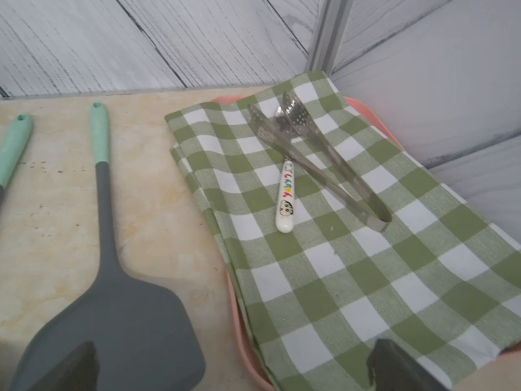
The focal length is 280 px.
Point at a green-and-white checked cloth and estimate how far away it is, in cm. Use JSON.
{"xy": [436, 283], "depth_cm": 20.5}
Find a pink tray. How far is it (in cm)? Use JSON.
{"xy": [519, 350], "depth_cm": 17.4}
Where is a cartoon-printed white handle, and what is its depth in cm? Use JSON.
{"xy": [286, 197], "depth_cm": 24.1}
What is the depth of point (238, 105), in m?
0.340
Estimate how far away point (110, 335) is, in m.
0.161
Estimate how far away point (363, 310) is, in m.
0.190
